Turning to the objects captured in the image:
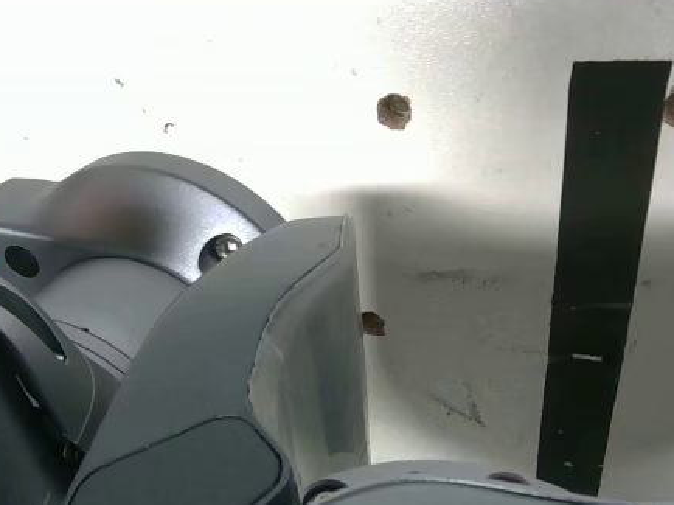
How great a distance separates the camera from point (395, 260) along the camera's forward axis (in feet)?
0.563

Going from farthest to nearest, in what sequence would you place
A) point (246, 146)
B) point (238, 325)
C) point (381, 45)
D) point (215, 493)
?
point (246, 146)
point (381, 45)
point (238, 325)
point (215, 493)

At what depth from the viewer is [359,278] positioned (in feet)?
0.587

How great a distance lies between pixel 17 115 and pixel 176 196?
0.062 m

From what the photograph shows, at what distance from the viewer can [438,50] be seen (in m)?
0.140

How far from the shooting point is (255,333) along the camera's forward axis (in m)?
0.087

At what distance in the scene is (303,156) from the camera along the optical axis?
16.4 centimetres

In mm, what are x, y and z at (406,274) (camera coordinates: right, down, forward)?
(20, 6, 173)

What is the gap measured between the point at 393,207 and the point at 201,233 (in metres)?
0.053

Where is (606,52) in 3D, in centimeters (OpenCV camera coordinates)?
(5.7, -4.3, 12.9)

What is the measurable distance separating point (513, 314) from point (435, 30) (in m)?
0.079

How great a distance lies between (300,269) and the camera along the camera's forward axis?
0.331 ft

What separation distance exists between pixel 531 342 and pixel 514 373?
0.013 metres

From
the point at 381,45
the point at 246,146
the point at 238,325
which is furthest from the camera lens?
the point at 246,146

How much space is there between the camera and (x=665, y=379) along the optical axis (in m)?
0.165

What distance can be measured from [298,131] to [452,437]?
112 mm

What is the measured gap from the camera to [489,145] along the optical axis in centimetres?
14.7

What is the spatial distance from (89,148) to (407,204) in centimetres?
9.8

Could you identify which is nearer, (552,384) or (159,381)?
(159,381)

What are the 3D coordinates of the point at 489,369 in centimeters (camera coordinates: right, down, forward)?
(4.6, 3.5, 18.1)

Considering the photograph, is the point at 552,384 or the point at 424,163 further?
the point at 552,384

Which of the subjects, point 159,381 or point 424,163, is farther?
point 424,163

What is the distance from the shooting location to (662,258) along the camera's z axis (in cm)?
14.8
